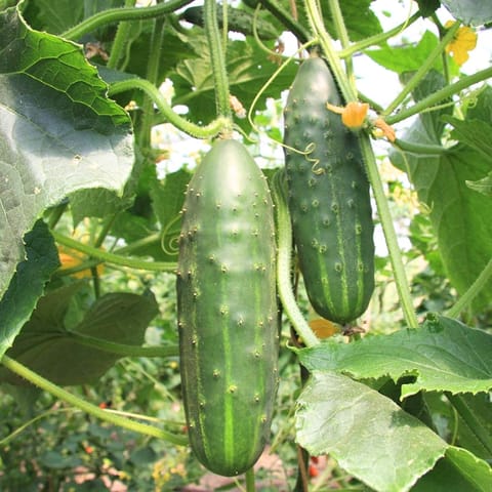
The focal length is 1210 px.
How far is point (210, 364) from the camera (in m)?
0.591
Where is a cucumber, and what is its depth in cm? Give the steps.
Pixel: (229, 309)
Endpoints: (229, 139), (229, 475)
Apparent size = 475 - 139 = 336 px
True size ≈ 16.6 cm
Depth = focal length × true size / apparent size = 1210 × 16.6 / 336 = 59.8 cm
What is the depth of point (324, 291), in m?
0.652
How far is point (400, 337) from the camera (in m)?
0.593
